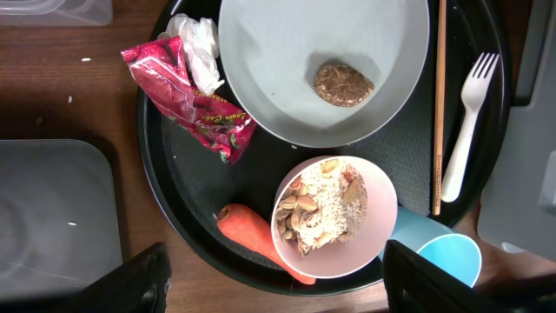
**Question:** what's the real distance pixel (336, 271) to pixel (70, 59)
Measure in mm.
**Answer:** 296

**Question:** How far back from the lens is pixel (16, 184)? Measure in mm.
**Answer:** 239

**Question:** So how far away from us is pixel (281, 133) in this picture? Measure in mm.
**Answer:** 254

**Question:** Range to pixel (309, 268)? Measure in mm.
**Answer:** 268

